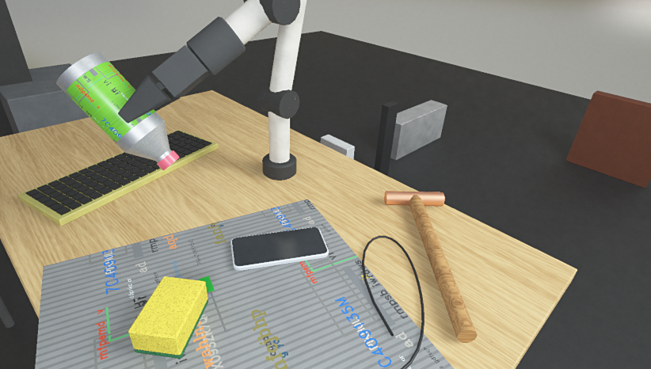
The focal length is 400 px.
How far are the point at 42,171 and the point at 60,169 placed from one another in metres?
0.032

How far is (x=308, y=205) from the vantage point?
746 millimetres

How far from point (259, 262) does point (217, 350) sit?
0.148m

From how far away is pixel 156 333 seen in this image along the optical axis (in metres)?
0.450

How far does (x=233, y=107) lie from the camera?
1148 mm

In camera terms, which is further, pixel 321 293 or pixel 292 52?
pixel 292 52

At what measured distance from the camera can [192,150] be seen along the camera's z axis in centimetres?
87.5

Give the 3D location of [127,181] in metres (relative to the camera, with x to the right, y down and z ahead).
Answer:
(-0.376, -0.005, 0.756)

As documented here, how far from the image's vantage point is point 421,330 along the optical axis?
513mm

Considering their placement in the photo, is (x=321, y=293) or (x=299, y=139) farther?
(x=299, y=139)

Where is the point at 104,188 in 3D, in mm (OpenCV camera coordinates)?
(-409, 7, 737)

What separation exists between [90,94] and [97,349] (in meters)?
0.312

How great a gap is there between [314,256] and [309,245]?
25mm

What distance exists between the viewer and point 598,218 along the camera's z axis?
7.403ft

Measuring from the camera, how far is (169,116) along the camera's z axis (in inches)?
42.22

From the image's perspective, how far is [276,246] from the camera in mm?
631

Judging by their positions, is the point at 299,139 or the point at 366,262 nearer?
the point at 366,262
